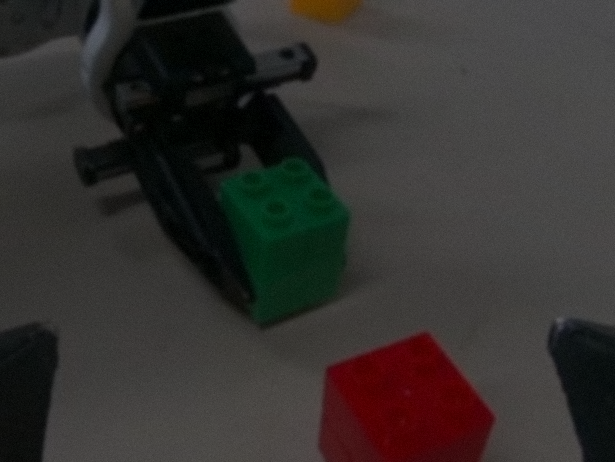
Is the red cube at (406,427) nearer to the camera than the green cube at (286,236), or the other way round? red cube
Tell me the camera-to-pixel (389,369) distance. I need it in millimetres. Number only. 183
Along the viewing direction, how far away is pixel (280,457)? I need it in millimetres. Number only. 198
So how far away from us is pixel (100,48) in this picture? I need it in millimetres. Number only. 243
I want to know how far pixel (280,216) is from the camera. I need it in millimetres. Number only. 217
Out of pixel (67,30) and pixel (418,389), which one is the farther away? pixel (67,30)
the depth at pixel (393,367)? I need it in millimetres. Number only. 183
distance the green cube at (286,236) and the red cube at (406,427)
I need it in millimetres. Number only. 71
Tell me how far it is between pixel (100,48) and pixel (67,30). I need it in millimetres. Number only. 61
